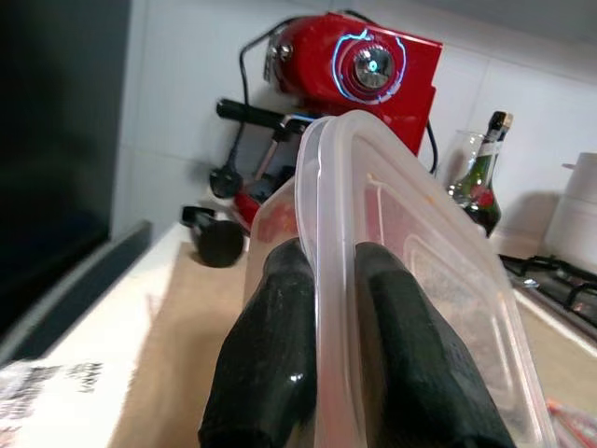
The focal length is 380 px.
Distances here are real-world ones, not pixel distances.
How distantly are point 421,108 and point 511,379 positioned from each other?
1.332ft

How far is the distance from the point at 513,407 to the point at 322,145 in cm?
15.2

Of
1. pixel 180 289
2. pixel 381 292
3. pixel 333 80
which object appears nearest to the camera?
pixel 381 292

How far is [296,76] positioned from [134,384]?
1.308ft

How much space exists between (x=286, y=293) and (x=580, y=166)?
76.3 cm

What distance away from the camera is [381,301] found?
0.229ft

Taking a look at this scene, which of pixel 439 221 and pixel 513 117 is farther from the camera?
pixel 513 117

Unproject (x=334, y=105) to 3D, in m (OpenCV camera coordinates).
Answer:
(0.043, -0.154, 0.501)

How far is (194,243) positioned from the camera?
0.445m

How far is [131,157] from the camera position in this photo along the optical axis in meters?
0.671

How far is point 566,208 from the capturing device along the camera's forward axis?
0.665 meters

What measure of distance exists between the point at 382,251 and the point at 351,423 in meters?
0.038

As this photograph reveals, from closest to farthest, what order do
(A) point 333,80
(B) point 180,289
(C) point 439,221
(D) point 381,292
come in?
(D) point 381,292 → (C) point 439,221 → (B) point 180,289 → (A) point 333,80

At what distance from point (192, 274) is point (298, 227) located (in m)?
0.312

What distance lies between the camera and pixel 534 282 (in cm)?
61.4

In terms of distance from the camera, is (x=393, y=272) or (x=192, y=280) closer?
(x=393, y=272)

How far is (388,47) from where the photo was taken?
476 mm

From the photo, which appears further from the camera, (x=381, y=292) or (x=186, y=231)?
(x=186, y=231)

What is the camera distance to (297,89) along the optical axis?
498 millimetres

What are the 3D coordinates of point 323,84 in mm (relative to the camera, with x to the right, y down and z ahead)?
(27, -176, 483)

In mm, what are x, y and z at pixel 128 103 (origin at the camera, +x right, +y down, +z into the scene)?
(-295, -204, 643)

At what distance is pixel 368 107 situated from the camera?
1.629 feet

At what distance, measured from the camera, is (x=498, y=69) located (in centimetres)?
69.4
